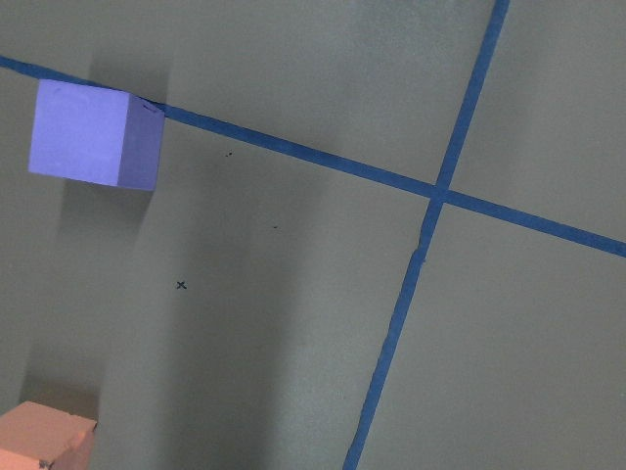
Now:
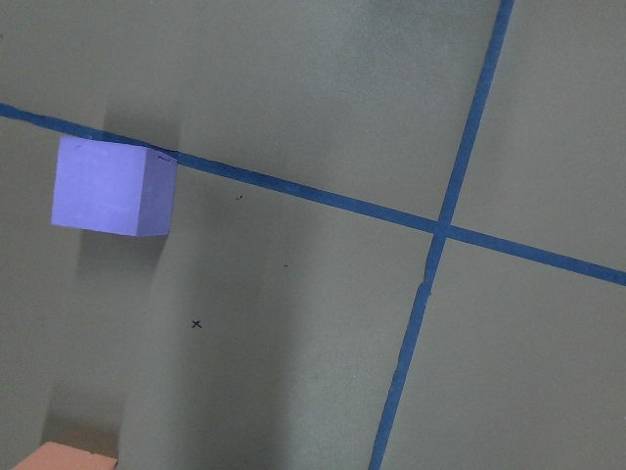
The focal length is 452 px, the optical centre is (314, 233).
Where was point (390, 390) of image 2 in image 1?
[379, 359]
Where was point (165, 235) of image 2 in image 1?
[151, 191]
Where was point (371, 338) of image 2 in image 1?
[361, 305]
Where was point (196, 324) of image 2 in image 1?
[180, 285]
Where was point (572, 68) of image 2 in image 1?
[583, 27]
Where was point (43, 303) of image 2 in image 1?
[23, 258]
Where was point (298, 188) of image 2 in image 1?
[291, 146]
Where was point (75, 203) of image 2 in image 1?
[54, 149]
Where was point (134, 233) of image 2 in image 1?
[115, 183]
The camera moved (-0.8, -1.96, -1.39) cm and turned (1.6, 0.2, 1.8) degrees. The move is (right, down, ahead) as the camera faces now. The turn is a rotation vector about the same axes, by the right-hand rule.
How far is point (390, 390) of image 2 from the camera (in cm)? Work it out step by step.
Same point in image 1: (379, 359)
Lens distortion: small
With the camera's turn undone = (379, 359) rotated by (-1.6, -0.2, -1.8) degrees = (382, 371)
Parallax in y = 371 − 390 = -19 px
Pixels from centre = 371 − 233 = 138 px
Depth = (focal length × move down − pixels from centre × move ahead) ÷ parallax = (452 × (-1.96) − 138 × (-1.39)) ÷ (-19) = (-885.92 − (-191.82)) ÷ (-19) = -694.1 ÷ (-19) = 36.5 cm
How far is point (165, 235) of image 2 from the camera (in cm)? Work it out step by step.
Same point in image 1: (151, 191)
Lens distortion: small
With the camera's turn undone = (151, 191) rotated by (-1.6, -0.2, -1.8) degrees = (149, 209)
Parallax in y = 209 − 235 = -26 px
Pixels from centre = 209 − 233 = -24 px
Depth = (focal length × move down − pixels from centre × move ahead) ÷ parallax = (452 × (-1.96) − (-24) × (-1.39)) ÷ (-26) = (-885.92 − 33.36) ÷ (-26) = -919.28 ÷ (-26) = 35.4 cm
